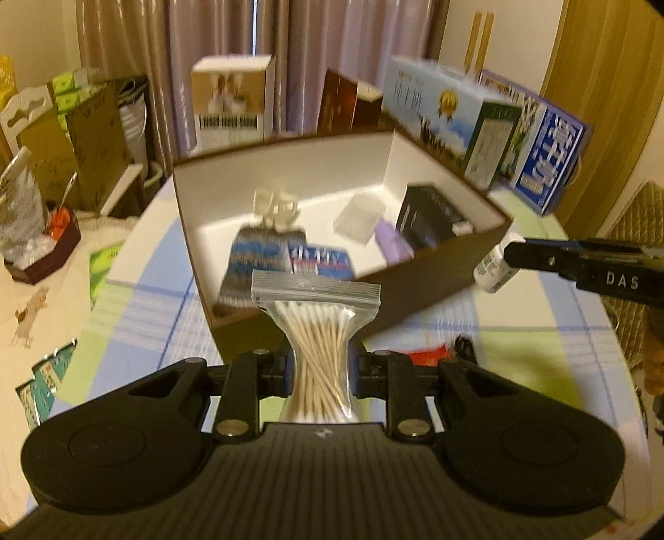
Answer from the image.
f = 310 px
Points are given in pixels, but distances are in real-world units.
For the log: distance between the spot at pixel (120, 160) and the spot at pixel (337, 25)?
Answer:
It's about 109.6 cm.
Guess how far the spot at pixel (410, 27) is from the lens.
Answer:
104.8 cm, roughly.
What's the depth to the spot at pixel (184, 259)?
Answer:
38.2 cm or so.
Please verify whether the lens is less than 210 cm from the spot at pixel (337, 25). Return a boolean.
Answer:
true
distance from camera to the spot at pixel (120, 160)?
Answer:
105.4 cm, roughly.
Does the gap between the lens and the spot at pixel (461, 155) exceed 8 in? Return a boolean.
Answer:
true
